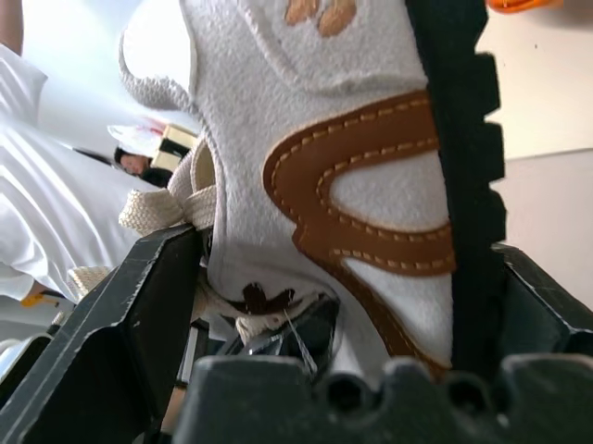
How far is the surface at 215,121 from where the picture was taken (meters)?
0.071 m
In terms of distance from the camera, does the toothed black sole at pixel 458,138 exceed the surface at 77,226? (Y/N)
N
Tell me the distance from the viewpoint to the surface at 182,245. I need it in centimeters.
7.8 cm
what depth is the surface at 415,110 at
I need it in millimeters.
65 mm
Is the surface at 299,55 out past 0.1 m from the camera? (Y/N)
N
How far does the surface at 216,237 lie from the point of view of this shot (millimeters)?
85 mm
